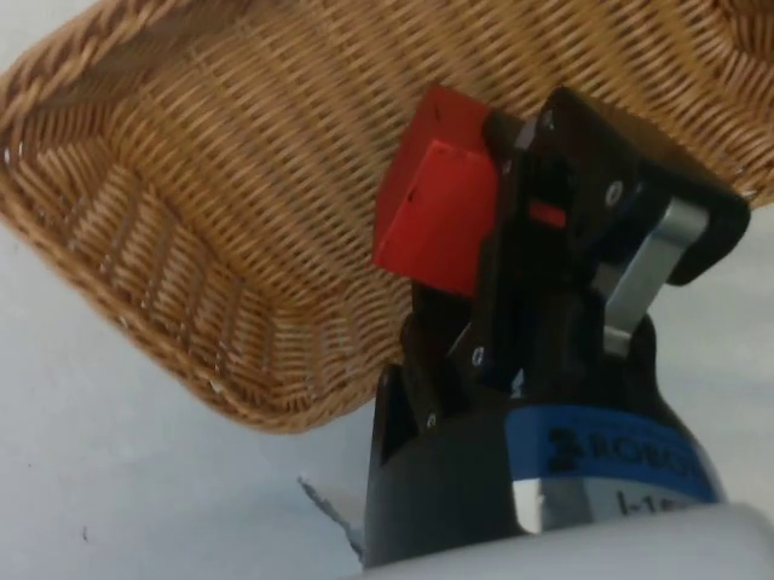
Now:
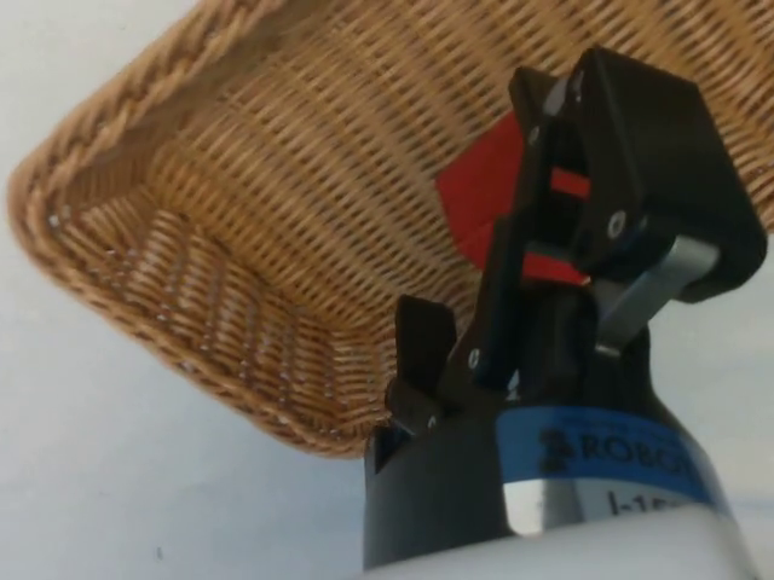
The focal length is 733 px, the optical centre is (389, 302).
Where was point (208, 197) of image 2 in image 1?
[164, 156]
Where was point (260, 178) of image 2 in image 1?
[217, 142]
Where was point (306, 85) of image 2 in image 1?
[271, 54]
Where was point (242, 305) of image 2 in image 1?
[187, 269]
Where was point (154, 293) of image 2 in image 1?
[99, 243]
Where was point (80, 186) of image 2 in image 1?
[36, 125]
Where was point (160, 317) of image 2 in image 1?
[102, 268]
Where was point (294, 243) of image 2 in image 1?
[245, 213]
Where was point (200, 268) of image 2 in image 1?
[148, 227]
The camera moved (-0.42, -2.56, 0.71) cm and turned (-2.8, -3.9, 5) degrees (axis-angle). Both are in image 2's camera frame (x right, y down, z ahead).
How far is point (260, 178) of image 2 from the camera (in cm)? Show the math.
In image 1: (217, 142)
Lens distortion: small
Without the rotation = (217, 142) rotated by (2.8, 3.9, -5) degrees = (252, 120)
Shift in y = 120 - 178 = -58 px
Pixels from centre = 120 - 302 = -182 px
Depth = (focal length × move down - pixels from centre × move ahead) / shift = (733 × (-2.56) - (-182) × 0.71) / (-58) = (-1876.48 - (-129.22)) / (-58) = -1747.26 / (-58) = 30.1 cm
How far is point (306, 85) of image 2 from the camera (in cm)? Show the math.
In image 1: (271, 54)
Lens distortion: small
Without the rotation = (271, 54) rotated by (2.8, 3.9, -5) degrees = (297, 25)
Shift in y = 25 - 85 = -60 px
Pixels from centre = 25 - 302 = -277 px
Depth = (focal length × move down - pixels from centre × move ahead) / shift = (733 × (-2.56) - (-277) × 0.71) / (-60) = (-1876.48 - (-196.67)) / (-60) = -1679.81 / (-60) = 28.0 cm
